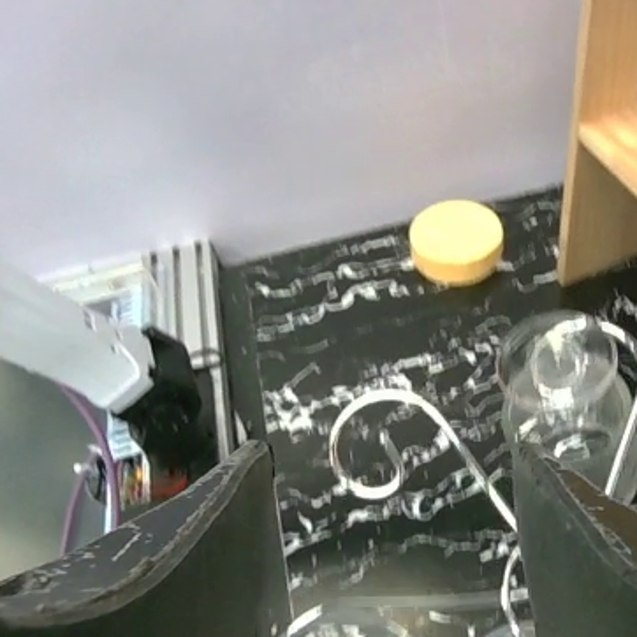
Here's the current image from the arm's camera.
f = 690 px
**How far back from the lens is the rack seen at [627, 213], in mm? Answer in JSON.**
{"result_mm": 744}

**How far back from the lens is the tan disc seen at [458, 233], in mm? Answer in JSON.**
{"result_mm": 805}

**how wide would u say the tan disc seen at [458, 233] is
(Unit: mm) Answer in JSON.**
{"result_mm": 106}

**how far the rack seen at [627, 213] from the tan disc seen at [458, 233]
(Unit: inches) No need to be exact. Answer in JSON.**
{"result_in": 7}

